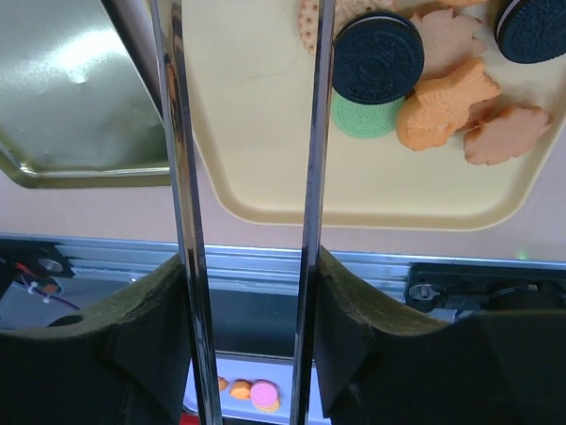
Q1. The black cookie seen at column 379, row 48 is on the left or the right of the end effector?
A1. Right

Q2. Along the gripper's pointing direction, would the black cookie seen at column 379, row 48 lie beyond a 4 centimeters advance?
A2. Yes

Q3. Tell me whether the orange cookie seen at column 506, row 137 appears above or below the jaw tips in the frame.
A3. Above

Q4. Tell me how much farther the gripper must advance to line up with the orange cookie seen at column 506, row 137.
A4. 8 centimeters

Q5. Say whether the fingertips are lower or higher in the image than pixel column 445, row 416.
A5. Higher

